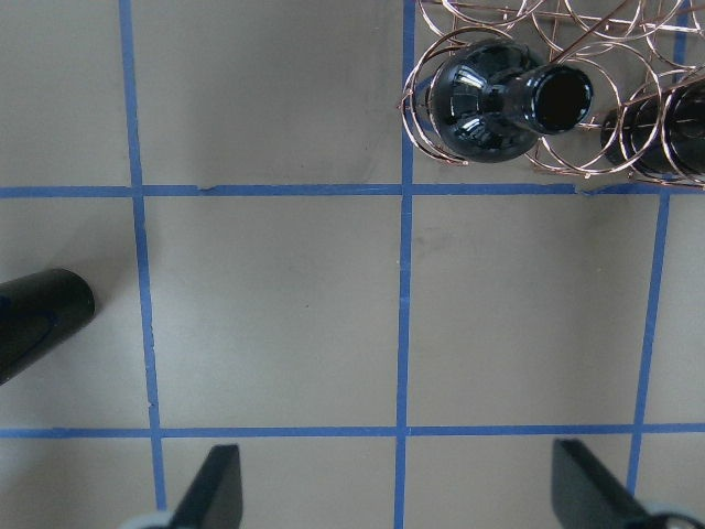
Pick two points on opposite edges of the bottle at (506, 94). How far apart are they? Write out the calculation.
Actual size ≈ 6.7 cm
Endpoints: (479, 41), (532, 145)
Apparent size = √((532 - 479)² + (145 - 41)²) = 117 px
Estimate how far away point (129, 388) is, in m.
0.497
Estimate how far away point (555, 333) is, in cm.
49.0
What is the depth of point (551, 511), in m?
0.527
